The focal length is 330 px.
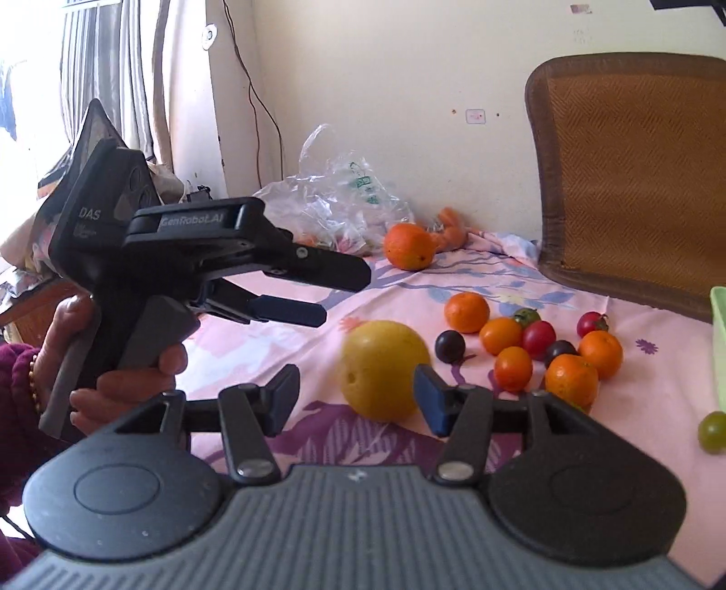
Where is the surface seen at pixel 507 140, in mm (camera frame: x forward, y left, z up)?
(445, -236, 231)

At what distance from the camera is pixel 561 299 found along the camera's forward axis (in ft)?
1.071

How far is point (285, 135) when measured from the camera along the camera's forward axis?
0.786 metres

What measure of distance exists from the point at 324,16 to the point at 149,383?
755 millimetres

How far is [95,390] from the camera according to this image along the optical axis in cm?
14.3

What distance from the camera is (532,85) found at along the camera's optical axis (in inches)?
14.51

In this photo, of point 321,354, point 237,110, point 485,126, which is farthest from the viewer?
point 237,110

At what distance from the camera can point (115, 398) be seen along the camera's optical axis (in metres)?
0.146

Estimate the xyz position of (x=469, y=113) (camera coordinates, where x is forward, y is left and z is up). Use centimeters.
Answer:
(47.0, -18.6, 28.5)

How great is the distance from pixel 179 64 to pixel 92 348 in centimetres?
104.0

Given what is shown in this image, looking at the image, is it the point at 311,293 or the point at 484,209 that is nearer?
the point at 311,293

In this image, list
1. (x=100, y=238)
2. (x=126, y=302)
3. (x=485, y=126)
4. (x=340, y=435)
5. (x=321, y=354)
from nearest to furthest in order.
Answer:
(x=100, y=238), (x=126, y=302), (x=340, y=435), (x=321, y=354), (x=485, y=126)

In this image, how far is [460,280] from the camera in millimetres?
405

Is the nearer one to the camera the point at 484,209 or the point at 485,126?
the point at 485,126

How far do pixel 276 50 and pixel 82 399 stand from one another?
867mm

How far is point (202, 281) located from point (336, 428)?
0.124m

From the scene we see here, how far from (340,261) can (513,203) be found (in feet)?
1.383

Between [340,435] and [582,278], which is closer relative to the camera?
[340,435]

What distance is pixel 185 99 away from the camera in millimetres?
811

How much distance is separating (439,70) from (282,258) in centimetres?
50.3

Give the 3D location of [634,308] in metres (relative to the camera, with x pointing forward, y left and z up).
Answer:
(0.282, -0.314, -0.020)

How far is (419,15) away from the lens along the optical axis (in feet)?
1.423

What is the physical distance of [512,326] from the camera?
0.814 ft
